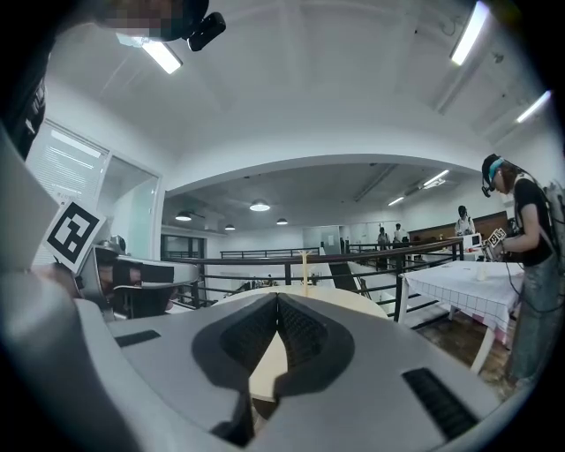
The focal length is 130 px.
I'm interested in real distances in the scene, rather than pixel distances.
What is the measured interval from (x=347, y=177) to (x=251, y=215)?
182.06 inches

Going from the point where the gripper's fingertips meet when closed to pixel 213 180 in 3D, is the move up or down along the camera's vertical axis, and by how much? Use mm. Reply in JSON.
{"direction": "up", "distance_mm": 766}

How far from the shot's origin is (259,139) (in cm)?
165.7

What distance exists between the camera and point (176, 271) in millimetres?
121

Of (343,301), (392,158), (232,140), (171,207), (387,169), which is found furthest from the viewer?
(171,207)

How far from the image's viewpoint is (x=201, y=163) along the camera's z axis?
1.804m

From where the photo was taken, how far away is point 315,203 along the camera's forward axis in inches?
242.33

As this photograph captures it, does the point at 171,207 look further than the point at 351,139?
Yes

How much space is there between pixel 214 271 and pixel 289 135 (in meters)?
7.282

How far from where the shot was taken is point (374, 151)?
4.286ft

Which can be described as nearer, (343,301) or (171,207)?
(343,301)

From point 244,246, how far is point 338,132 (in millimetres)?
6213

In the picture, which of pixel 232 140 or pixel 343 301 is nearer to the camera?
pixel 343 301

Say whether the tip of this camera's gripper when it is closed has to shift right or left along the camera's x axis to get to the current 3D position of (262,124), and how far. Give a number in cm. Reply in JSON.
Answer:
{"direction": "left", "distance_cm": 25.6}

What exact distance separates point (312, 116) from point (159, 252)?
311.8 cm

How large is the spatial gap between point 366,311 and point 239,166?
1924mm

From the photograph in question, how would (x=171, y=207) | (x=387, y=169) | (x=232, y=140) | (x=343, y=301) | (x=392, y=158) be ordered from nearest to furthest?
(x=343, y=301)
(x=392, y=158)
(x=232, y=140)
(x=387, y=169)
(x=171, y=207)

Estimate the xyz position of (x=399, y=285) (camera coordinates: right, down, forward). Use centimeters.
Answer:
(133.0, 63.6, 112.3)

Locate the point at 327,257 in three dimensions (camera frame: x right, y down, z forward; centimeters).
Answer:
(49.4, 30.3, 134.2)

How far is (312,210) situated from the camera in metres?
6.143

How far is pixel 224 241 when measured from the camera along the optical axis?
6.752 meters

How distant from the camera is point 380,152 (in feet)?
4.230

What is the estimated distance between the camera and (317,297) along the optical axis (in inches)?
33.15

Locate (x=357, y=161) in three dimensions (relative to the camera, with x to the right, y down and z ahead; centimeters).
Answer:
(100.9, -87.6, 147.6)

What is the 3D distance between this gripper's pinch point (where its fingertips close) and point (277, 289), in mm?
1091

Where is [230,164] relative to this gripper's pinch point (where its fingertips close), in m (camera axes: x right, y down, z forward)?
(-0.668, -0.932, 1.559)

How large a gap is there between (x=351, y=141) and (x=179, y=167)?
2.749m
